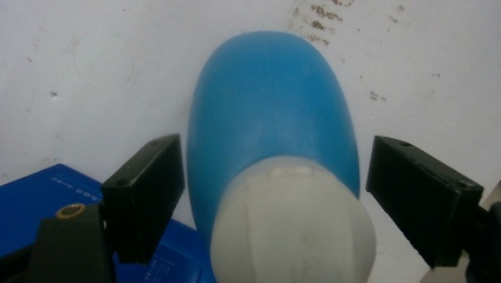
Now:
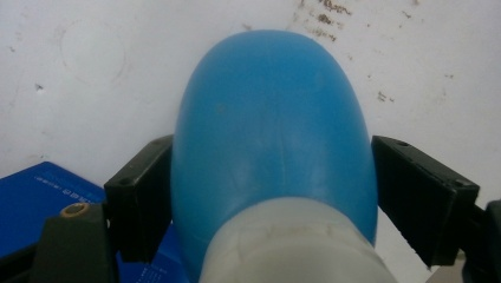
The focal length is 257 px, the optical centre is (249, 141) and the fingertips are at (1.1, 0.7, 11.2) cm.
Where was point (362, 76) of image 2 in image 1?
[354, 76]
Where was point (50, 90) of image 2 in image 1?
[63, 96]
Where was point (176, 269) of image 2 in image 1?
[185, 263]
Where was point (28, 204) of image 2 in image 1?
[45, 202]
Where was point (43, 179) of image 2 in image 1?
[57, 179]
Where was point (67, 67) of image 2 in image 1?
[80, 75]
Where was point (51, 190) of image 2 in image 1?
[65, 189]
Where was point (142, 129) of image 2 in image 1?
[149, 131]
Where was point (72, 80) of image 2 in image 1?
[85, 87]
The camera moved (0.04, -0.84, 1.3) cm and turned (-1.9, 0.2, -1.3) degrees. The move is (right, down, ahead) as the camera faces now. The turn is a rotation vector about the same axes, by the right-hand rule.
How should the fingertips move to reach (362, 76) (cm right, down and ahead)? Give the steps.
Same point in image 1: (354, 76)
Lens distortion: small
With the camera's turn undone = (354, 76) rotated by (1.9, -0.2, 1.3) degrees = (355, 69)
Disparity in x = 355 − 362 = -7 px, too small to triangulate
Estimated depth ≈ 21.0 cm
Right of the camera = (x − centre x) × depth ÷ focal length = (362 − 249) × 21.0 ÷ 257 = 9.2 cm
Down from the camera = (y − centre y) × depth ÷ focal length = (76 − 141) × 21.0 ÷ 257 = -5.3 cm
From the fingertips = (right, down, depth) − fingertips = (9.2, -5.3, 21.0) − (1.1, 0.7, 11.2) = (8.1, -6.0, 9.8) cm
Between the fingers? no
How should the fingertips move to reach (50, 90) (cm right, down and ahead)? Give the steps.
Same point in image 1: (63, 96)
Lens distortion: small
With the camera's turn undone = (63, 96) rotated by (1.9, -0.2, 1.3) degrees = (62, 83)
Disparity in x = 62 − 50 = 12 px
Pixels from centre = 62 − 249 = -187 px
Depth = (focal length × move right − pixels from centre × move ahead) ÷ disparity = (257 × 0.04 − (-187) × 1.3) ÷ 12 = (10.28 − (-243.1)) ÷ 12 = 253.38 ÷ 12 = 21.1 cm
Right of the camera ≈ -16.6 cm
Down from the camera ≈ -4.2 cm
From the fingertips = (right, down, depth) − fingertips = (-16.6, -4.2, 21.1) − (1.1, 0.7, 11.2) = (-17.7, -4.9, 9.9) cm
Between the fingers? no
